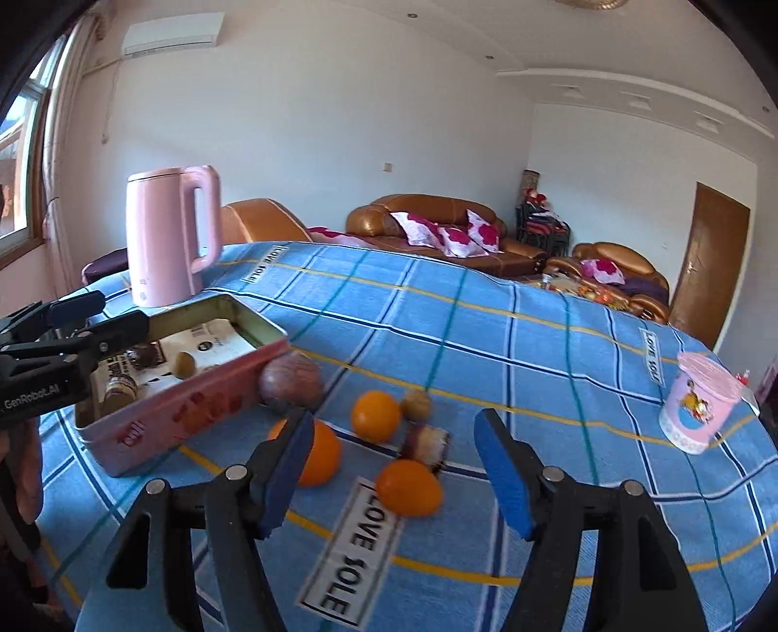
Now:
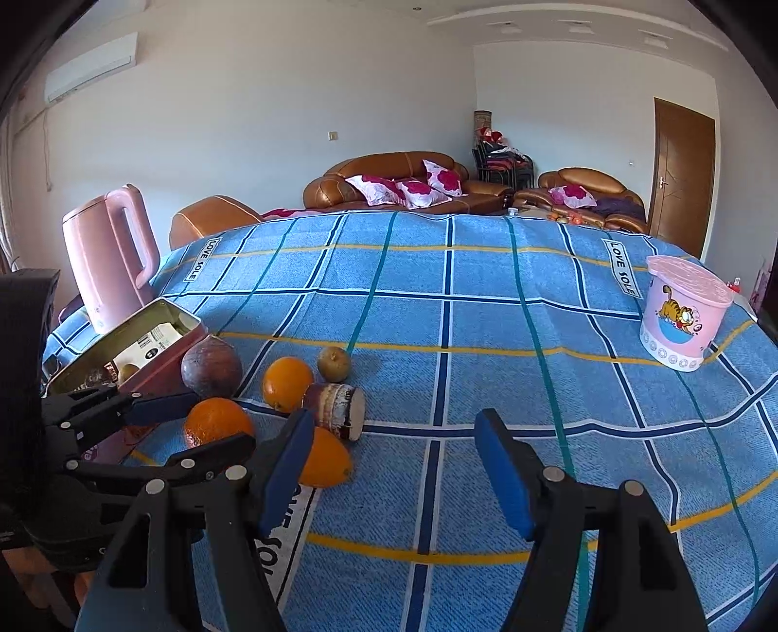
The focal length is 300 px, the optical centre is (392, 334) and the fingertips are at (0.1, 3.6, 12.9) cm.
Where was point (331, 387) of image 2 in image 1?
[429, 429]
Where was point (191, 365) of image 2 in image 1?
[280, 379]
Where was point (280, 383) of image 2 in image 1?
[373, 416]
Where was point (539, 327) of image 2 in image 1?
[583, 401]
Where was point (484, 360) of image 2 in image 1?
[540, 423]
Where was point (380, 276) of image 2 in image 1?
[450, 328]
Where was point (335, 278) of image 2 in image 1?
[407, 321]
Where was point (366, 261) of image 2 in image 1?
[438, 311]
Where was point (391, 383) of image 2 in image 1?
[465, 430]
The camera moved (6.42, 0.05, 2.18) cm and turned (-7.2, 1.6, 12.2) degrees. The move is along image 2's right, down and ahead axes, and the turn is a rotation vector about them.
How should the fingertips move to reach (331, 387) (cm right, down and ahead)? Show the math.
Same point in image 1: (429, 429)
Lens distortion: small
Without the rotation = (429, 429) rotated by (7.2, -1.6, -12.2) degrees = (434, 380)
Shift in x = 434 - 331 = 103 px
Pixels from centre = 434 - 392 = 42 px
Depth = (focal length × move right - pixels from centre × move ahead) / shift = (300 × 6.42 - 42 × 2.18) / 103 = (1926 - 91.56) / 103 = 1834.44 / 103 = 17.8 cm
Right of the camera = (x - centre x) × depth / focal length = (331 - 392) × 17.8 / 300 = -3.6 cm
Down from the camera = (y - centre y) × depth / focal length = (387 - 334) × 17.8 / 300 = 3.1 cm
Offset = (right, down, depth) - fingertips = (-3.6, 3.1, 17.8) - (0.1, 3.6, 12.9) = (-3.7, -0.5, 4.9) cm
Between the fingers? no
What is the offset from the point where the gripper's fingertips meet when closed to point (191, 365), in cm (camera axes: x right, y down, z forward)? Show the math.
Same point in image 1: (280, 379)
Lens distortion: too large to triangulate
Depth by eye ≈ 18.0 cm
Right of the camera ≈ -14.5 cm
Down from the camera ≈ 2.2 cm
Offset = (right, down, depth) - fingertips = (-14.5, 2.2, 18.0) - (0.1, 3.6, 12.9) = (-14.6, -1.4, 5.1) cm
Between the fingers? no
